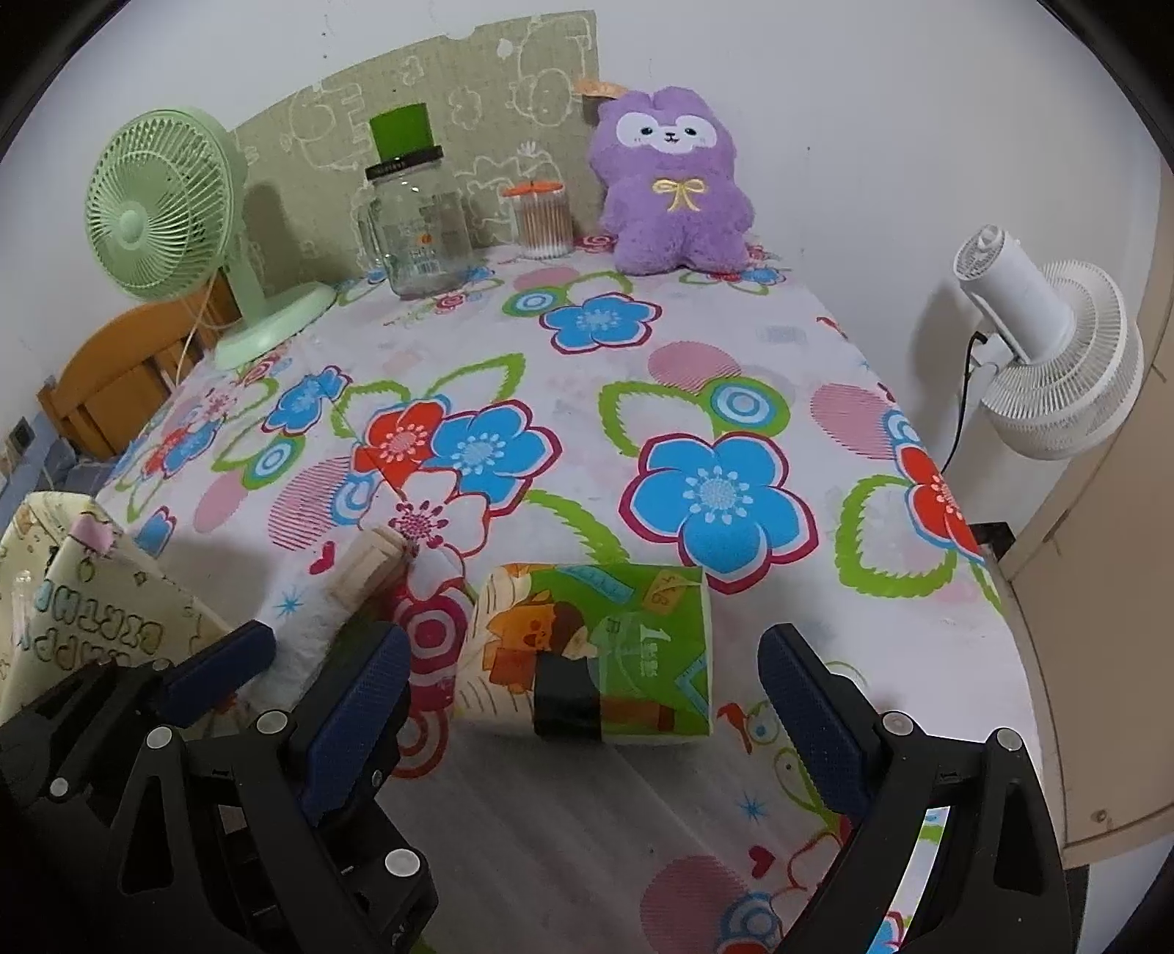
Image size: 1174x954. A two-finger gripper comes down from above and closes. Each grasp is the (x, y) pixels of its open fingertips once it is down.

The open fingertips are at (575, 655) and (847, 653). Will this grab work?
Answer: No

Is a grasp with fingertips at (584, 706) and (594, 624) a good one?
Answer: No

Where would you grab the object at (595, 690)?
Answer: [[577, 784], [598, 561]]

